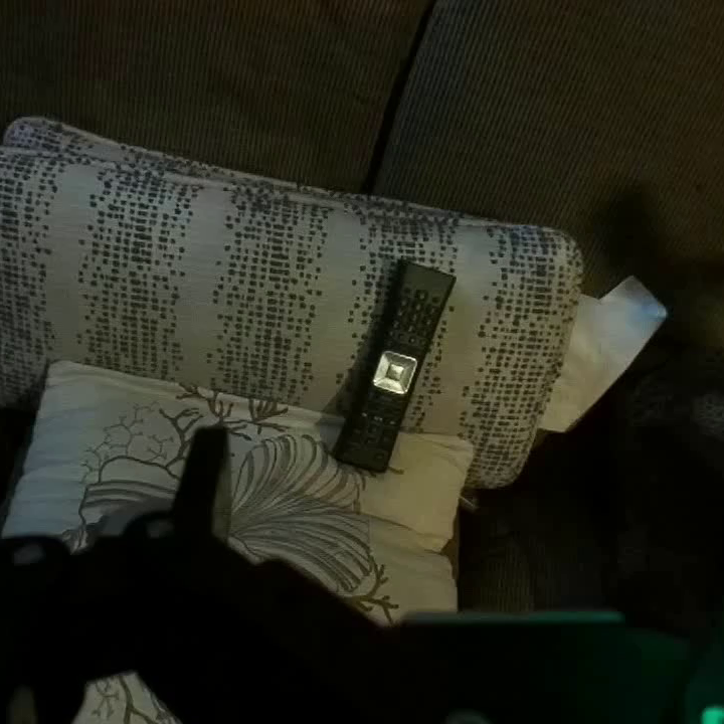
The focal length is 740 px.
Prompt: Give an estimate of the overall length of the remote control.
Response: Looks like 19 centimetres.

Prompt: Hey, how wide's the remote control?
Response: Around 5 centimetres across.

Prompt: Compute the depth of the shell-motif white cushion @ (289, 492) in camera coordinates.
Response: The depth is 66 centimetres.

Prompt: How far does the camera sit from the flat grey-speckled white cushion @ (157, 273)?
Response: Its depth is about 64 centimetres.

